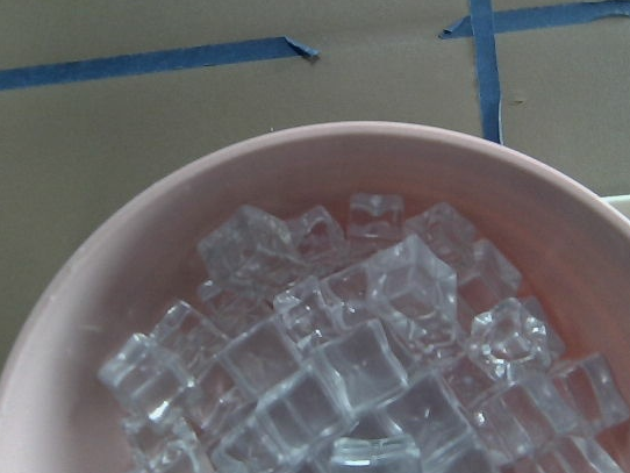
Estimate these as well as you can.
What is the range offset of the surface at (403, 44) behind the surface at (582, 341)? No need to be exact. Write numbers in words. Forty-three millimetres.
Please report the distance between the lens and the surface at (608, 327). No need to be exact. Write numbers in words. One hundred ninety-nine millimetres.
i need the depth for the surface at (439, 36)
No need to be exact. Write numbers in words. Two hundred forty-six millimetres.
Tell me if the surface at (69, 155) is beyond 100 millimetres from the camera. Yes.
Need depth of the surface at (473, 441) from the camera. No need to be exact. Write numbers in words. One hundred seventy-nine millimetres.
